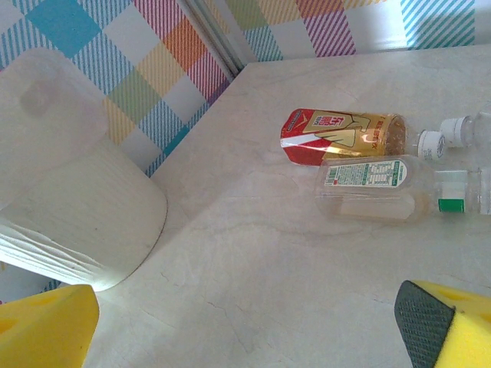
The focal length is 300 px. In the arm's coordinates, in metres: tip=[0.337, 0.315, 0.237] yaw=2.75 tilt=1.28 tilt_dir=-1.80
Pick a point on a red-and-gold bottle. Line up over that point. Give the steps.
Red-and-gold bottle: at (341, 134)
Spot straight below the gripper: below the image
Error right in the image ≈ 0.043 m
Error up in the image ≈ 0.241 m
Image right, in the arm's axes = (cos(yaw), sin(yaw)) = (cos(2.75), sin(2.75)) = (-0.924, 0.382)
Image up, in the arm's axes = (-sin(yaw), cos(yaw)) = (-0.382, -0.924)
Move = error right × image right + error up × image up = 0.043 × (-0.924, 0.382) + 0.241 × (-0.382, -0.924) = (-0.132, -0.206) m
Goal = tip + move = (0.337, 0.315) + (-0.132, -0.206) = (0.205, 0.109) m
Length of the move = √((-0.132)² + (-0.206)²) = 0.245 m
Lined up before moving (within 0.02 m)? 0.245 ≥ 0.02, so no
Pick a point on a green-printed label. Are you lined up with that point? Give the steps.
Green-printed label: at (370, 175)
Spot straight below the gripper: below the image
Error right in the image ≈ 0.054 m
Error up in the image ≈ 0.173 m
Image right, in the arm's axes = (cos(yaw), sin(yaw)) = (cos(2.75), sin(2.75)) = (-0.924, 0.382)
Image up, in the arm's axes = (-sin(yaw), cos(yaw)) = (-0.382, -0.924)
Move = error right × image right + error up × image up = 0.054 × (-0.924, 0.382) + 0.173 × (-0.382, -0.924) = (-0.116, -0.139) m
Goal = tip + move = (0.337, 0.315) + (-0.116, -0.139) = (0.221, 0.176) m
Length of the move = √((-0.116)² + (-0.139)²) = 0.181 m
Lined up (within 0.02 m)? 0.181 ≥ 0.02, so no
